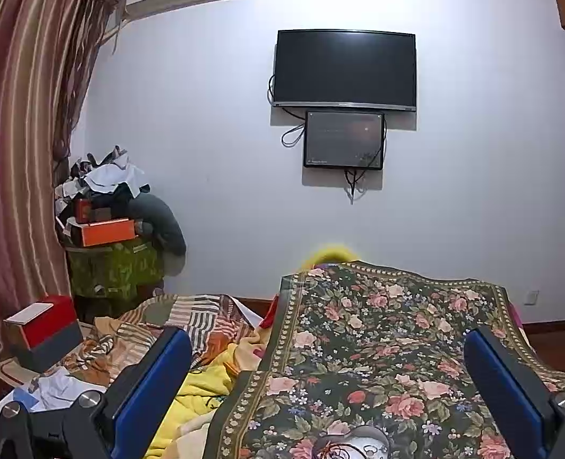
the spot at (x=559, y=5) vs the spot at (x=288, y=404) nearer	The spot at (x=288, y=404).
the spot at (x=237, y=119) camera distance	1.73 m.
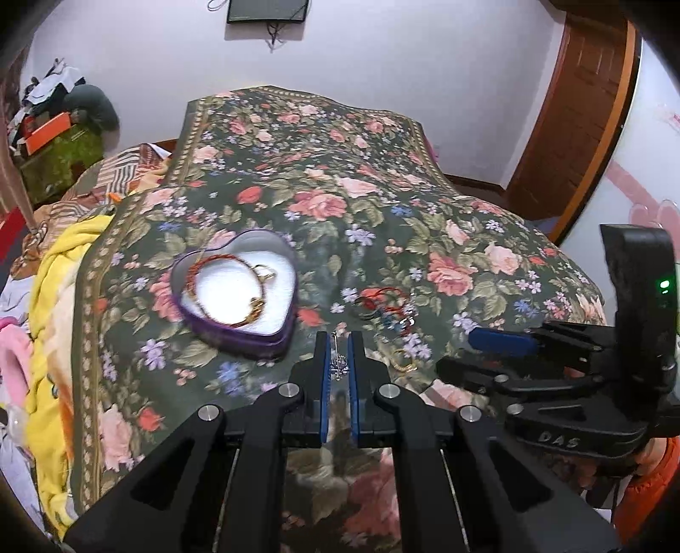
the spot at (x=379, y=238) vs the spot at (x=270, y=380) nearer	The spot at (x=270, y=380).
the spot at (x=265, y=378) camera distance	0.16 m.
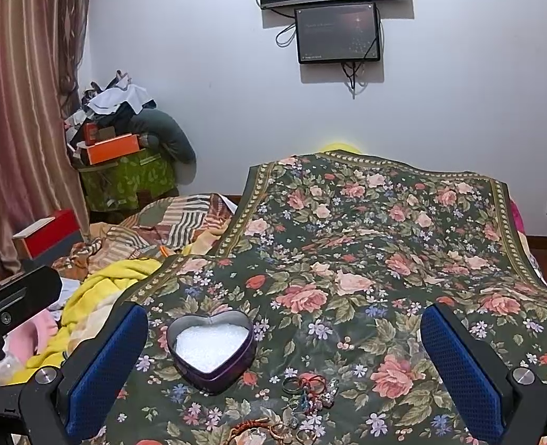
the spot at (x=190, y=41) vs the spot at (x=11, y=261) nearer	The spot at (x=11, y=261).
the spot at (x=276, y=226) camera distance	0.75 m.
